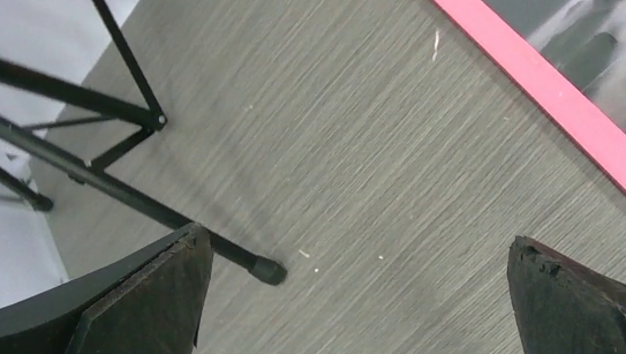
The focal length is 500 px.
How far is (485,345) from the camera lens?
300 mm

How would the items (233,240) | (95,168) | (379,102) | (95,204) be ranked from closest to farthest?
(95,168)
(379,102)
(233,240)
(95,204)

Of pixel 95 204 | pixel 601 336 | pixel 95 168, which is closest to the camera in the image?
pixel 601 336

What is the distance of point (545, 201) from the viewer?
295 millimetres

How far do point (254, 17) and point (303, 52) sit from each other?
7.5cm

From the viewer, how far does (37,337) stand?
0.076 m

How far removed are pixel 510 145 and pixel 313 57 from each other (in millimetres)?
187

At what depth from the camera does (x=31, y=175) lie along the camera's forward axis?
2.215 ft

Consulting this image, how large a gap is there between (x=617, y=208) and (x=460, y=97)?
125mm

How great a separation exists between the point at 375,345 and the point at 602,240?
16.5 centimetres

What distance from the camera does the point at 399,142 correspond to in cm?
36.2

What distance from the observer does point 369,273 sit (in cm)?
35.7

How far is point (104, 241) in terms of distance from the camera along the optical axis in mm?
538

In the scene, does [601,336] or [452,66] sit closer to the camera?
[601,336]

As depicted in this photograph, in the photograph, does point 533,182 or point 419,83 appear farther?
point 419,83

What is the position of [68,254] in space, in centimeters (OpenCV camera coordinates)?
(-26.2, 8.4, 56.7)

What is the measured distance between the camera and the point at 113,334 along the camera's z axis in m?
0.096

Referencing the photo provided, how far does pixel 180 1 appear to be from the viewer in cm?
54.2

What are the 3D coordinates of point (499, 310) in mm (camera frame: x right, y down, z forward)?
(117, 84, 299)

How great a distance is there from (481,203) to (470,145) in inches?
1.59

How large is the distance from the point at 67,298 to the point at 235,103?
1.251 feet

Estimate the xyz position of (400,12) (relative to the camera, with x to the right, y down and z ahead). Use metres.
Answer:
(0.069, -0.128, 0.382)

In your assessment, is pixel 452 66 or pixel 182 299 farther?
pixel 452 66
